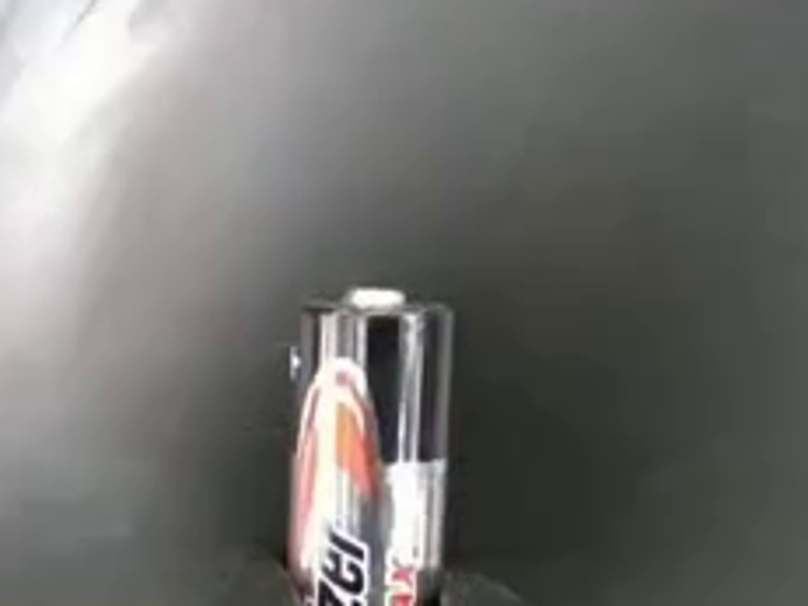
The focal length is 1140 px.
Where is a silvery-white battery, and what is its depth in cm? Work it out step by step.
Position in the image: (372, 334)
Edges: (293, 572), (439, 576)
Span in pixels = sqrt((439 - 293)^2 + (576 - 572)^2) = 146 px
True span: about 1.3 cm
Depth = focal length * true span / span in pixels = 1140 * 1.3 / 146 = 10.2 cm
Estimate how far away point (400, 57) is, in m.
0.116
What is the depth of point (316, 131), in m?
0.117
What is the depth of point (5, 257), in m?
0.119
